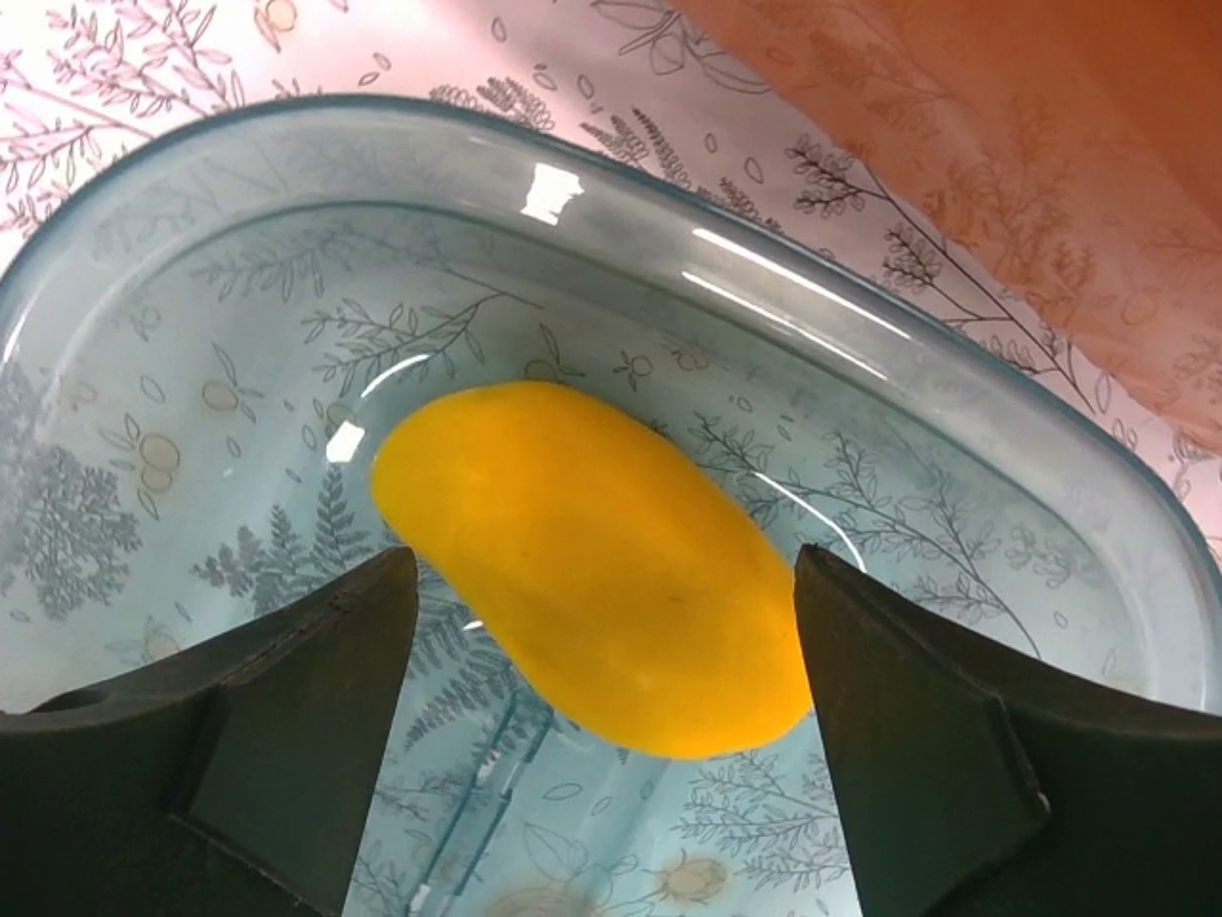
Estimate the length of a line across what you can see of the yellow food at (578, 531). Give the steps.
Actual size ≈ 10.5 cm
Edge pixels: (456, 394), (766, 742)
Size in pixels = √((766 - 456)² + (742 - 394)²) = 466 px
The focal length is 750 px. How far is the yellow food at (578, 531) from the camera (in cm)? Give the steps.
Depth = focal length · actual size / size in pixels = 750 · 10.5 / 466 = 16.9 cm
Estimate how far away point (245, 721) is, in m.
0.08
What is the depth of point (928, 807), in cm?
8.6
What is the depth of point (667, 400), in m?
0.21
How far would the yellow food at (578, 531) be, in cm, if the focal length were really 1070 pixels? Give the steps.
Depth = focal length · actual size / size in pixels = 1070 · 10.5 / 466 = 24.1 cm
